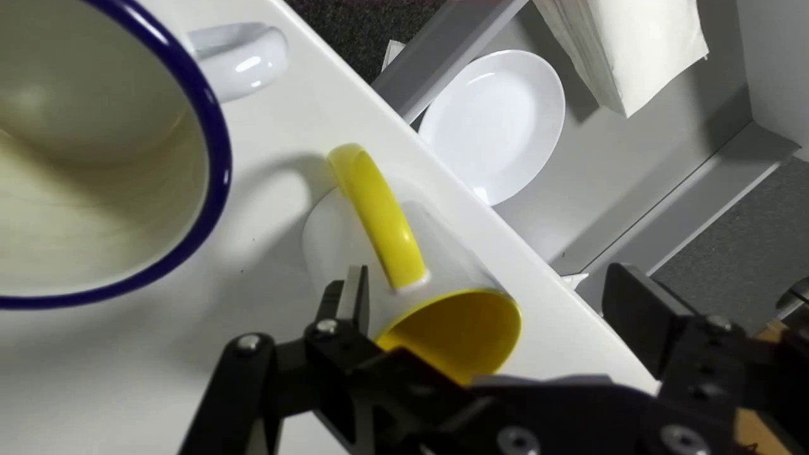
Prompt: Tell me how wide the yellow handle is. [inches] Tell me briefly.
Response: Around 0.6 inches across.

